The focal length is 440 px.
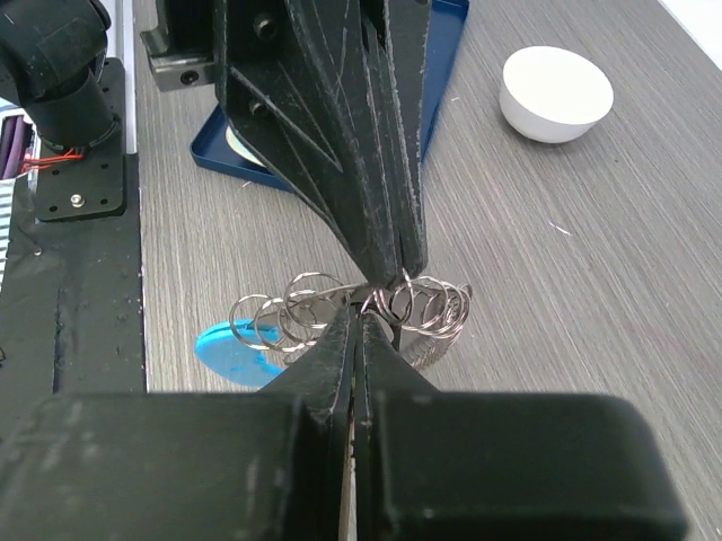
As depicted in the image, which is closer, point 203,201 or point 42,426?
point 42,426

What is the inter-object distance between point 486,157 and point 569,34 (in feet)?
0.851

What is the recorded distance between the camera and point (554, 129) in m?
0.420

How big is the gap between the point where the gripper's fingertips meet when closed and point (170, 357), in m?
0.231

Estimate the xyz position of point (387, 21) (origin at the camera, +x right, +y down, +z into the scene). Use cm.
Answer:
(0.6, -6.2, 10.9)

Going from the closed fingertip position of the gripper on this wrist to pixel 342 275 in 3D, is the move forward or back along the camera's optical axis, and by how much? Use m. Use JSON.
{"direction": "forward", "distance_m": 0.221}

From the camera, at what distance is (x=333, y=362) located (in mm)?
97

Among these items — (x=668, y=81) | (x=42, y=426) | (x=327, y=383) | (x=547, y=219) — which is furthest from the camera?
(x=668, y=81)

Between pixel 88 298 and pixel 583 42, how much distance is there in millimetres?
623

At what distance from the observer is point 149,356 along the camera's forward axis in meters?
0.326

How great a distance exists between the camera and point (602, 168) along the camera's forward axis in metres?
0.455

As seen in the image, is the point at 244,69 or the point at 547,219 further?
the point at 547,219

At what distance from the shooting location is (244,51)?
12.6cm

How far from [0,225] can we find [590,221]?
1.716ft

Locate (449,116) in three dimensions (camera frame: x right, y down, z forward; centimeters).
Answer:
(9.3, -16.4, 47.0)

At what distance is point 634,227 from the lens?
423 millimetres

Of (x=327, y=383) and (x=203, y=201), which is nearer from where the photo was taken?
(x=327, y=383)

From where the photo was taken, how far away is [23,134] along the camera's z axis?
41.2 centimetres

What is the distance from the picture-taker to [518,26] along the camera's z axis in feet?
1.833

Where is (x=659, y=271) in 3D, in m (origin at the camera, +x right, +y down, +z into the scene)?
(0.272, 0.001, 0.401)

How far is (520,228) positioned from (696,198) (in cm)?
20.1

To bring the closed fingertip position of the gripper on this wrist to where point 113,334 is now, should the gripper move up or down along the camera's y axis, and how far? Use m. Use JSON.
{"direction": "down", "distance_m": 0.030}

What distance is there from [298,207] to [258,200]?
37 millimetres

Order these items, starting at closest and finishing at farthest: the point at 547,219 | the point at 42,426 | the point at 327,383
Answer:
the point at 42,426
the point at 327,383
the point at 547,219

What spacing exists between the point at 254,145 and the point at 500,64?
466 mm

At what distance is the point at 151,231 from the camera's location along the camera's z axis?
1.231 feet

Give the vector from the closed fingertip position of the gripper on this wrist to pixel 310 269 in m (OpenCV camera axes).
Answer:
(-0.041, -0.018, 0.222)
